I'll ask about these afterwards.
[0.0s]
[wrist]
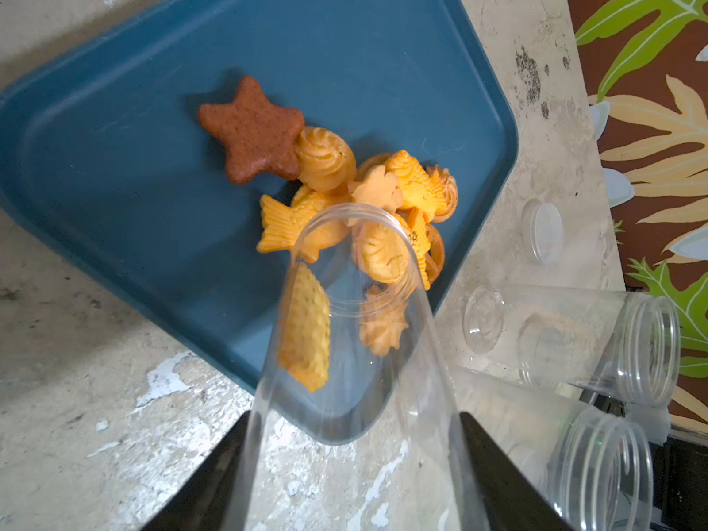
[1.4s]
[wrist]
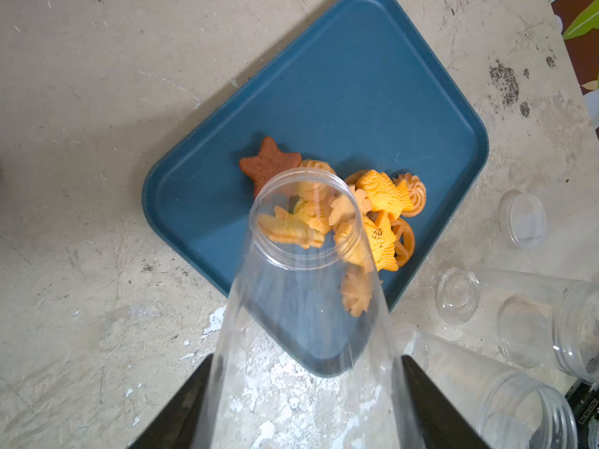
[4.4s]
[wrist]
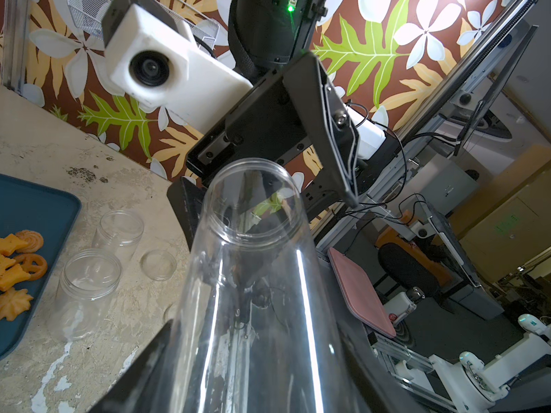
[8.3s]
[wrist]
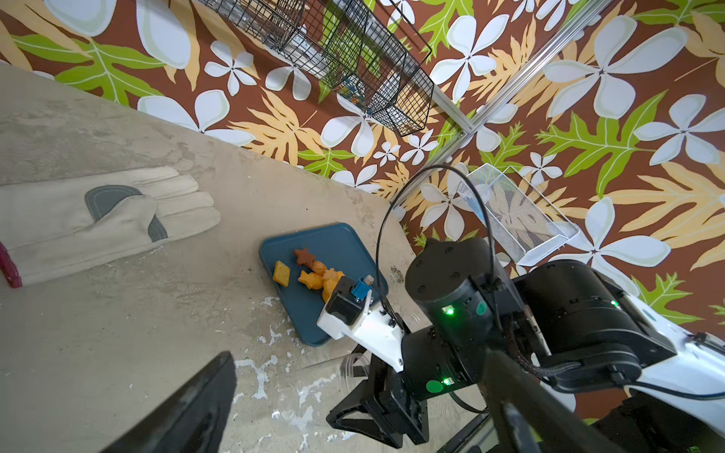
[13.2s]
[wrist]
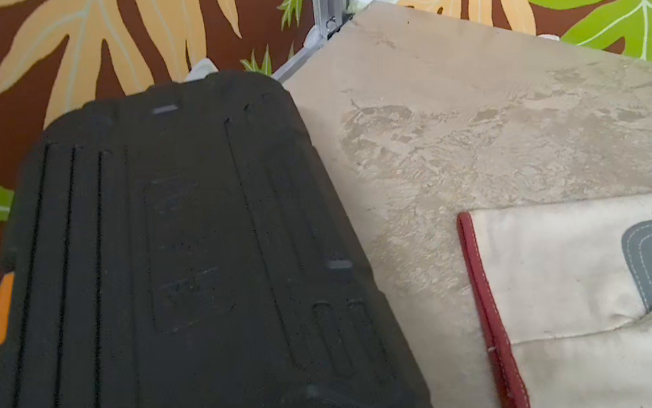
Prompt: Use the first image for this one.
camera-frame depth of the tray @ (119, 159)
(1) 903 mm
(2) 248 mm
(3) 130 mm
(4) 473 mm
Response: 3

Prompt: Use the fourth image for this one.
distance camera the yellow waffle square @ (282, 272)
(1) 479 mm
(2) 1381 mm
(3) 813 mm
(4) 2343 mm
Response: 1

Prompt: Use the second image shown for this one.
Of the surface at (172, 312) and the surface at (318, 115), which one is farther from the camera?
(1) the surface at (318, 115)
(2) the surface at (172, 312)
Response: 1

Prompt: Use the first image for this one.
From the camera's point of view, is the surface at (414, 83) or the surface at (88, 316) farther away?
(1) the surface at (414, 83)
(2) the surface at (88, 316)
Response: 1

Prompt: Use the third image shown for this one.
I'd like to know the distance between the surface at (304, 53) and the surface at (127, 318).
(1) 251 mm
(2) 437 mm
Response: 2

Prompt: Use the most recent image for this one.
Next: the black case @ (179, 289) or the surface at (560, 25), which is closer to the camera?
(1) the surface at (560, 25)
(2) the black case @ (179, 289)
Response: 2

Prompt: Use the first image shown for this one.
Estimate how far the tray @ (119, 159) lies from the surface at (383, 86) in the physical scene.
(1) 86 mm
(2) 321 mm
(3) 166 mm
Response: 3

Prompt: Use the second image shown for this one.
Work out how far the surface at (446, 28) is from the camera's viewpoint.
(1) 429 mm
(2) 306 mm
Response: 2

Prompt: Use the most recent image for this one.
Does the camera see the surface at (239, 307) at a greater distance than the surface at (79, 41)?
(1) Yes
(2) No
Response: 2

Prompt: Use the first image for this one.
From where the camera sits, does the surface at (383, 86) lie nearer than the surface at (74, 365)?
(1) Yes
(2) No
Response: 2

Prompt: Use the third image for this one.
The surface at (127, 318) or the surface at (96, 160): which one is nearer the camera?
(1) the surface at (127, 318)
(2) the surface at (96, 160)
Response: 1

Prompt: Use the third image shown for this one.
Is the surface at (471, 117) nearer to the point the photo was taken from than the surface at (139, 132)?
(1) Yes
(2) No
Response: 1

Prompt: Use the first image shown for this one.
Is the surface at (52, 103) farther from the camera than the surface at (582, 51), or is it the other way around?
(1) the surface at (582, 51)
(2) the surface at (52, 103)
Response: 1

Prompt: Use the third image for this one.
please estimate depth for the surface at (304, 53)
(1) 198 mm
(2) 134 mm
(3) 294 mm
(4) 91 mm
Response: 2

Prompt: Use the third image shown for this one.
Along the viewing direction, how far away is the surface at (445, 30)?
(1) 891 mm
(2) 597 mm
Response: 2

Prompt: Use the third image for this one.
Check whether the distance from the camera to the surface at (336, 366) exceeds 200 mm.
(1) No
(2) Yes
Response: 1

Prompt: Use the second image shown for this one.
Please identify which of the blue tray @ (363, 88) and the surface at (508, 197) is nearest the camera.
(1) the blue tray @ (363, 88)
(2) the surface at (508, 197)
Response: 1

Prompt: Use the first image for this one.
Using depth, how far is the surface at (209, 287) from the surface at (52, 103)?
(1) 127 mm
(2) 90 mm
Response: 2

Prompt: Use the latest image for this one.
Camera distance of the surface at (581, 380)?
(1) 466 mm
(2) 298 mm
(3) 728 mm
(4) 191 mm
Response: 4

